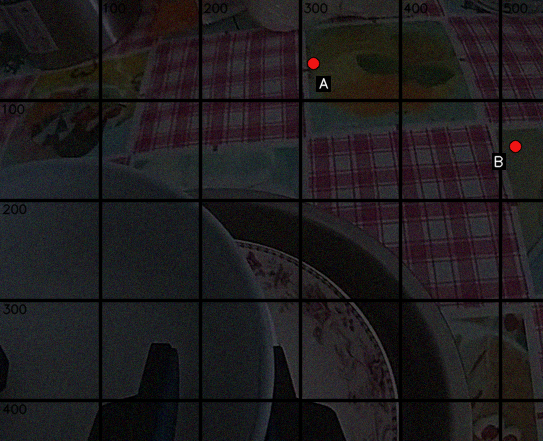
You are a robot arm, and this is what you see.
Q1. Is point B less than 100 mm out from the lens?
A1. no

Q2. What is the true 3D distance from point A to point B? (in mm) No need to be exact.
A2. 157

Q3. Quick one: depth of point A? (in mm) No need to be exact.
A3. 371

